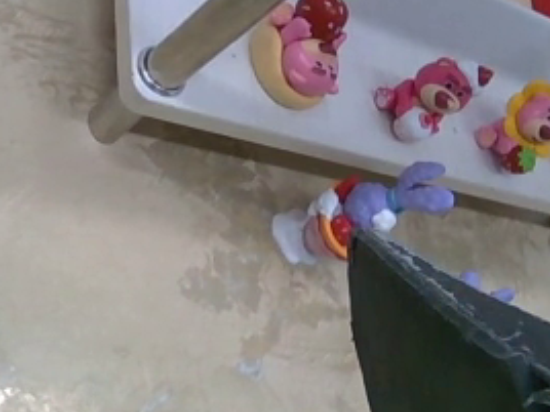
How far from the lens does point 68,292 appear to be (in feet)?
1.365

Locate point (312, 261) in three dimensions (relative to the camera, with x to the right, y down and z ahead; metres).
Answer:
(0.023, 0.035, 0.539)

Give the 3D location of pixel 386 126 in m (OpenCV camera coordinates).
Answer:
(0.072, -0.053, 0.537)

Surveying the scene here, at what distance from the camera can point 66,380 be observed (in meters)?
0.399

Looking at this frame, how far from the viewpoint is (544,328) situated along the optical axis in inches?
4.06

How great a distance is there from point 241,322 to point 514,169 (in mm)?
234

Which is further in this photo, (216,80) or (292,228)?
(292,228)

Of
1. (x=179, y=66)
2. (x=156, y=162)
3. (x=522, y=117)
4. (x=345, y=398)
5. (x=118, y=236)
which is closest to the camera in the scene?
(x=179, y=66)

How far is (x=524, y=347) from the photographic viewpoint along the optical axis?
96mm

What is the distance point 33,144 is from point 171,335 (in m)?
0.130

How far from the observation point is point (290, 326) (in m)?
0.510

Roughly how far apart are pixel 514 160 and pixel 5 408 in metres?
0.383

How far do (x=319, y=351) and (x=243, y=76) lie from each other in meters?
0.179

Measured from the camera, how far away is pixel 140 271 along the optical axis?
1.479 feet

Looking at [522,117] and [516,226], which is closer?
[522,117]

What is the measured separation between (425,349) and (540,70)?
2.105ft

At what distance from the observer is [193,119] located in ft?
1.430

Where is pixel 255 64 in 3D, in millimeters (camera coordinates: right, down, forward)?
(-12, -84, 470)

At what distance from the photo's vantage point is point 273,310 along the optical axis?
506 mm

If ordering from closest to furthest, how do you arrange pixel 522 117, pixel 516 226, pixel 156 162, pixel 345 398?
pixel 156 162
pixel 345 398
pixel 522 117
pixel 516 226

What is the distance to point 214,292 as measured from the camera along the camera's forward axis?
479mm

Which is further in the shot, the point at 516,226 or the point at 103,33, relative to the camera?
the point at 516,226

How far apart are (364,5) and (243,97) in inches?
6.42
